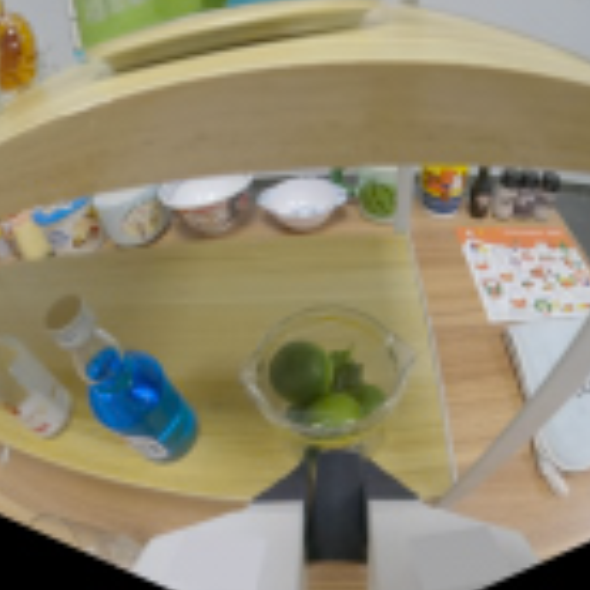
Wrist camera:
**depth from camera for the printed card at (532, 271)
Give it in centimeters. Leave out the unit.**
44.5

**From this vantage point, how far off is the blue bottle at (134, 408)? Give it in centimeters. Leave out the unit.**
13.9

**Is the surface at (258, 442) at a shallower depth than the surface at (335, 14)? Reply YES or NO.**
NO.

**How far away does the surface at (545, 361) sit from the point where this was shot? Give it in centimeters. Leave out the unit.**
32.7

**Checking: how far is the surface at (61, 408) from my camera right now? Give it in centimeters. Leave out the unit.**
18.8

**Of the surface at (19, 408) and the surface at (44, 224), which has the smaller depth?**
surface at (19, 408)

